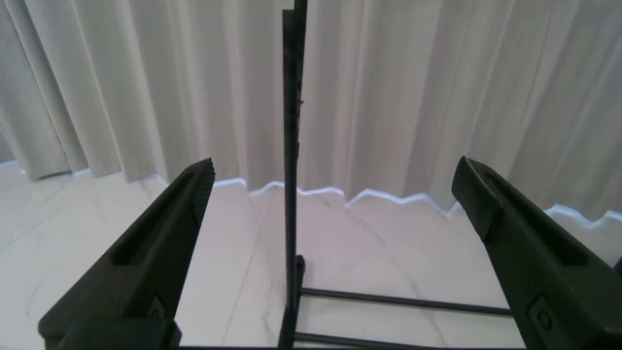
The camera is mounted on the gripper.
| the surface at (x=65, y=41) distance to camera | 1.12 metres |
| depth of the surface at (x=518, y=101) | 1.09 metres |
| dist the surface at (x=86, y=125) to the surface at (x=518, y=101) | 1.65 metres |
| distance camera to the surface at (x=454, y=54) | 1.06 metres |
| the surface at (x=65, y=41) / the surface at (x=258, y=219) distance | 0.94 metres |
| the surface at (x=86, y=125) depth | 1.28 metres |
